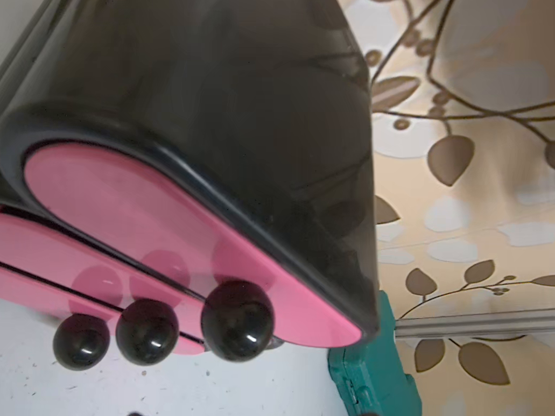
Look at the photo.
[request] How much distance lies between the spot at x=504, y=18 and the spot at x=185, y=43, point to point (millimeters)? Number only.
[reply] 323
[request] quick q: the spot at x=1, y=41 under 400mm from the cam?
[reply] Yes
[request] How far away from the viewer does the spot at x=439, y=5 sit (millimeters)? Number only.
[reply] 324
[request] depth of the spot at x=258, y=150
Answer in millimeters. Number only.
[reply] 127
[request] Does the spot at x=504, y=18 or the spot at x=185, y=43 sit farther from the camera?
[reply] spot at x=504, y=18
